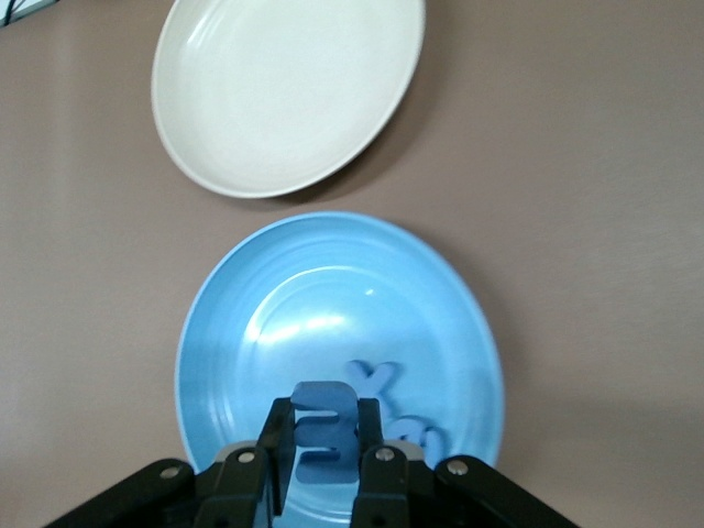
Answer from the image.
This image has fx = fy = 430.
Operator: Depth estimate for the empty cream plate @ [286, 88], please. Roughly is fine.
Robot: 300 mm.
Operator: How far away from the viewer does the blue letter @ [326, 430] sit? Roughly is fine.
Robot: 147 mm.
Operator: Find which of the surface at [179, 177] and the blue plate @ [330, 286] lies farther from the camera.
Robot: The surface at [179, 177].
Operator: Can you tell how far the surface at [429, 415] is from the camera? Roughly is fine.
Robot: 234 mm.
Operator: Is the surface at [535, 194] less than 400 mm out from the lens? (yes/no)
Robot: Yes.
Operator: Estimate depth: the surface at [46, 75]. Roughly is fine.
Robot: 405 mm.
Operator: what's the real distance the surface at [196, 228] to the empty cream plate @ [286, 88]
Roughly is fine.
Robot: 122 mm.
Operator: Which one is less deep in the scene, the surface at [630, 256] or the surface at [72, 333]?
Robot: The surface at [630, 256].
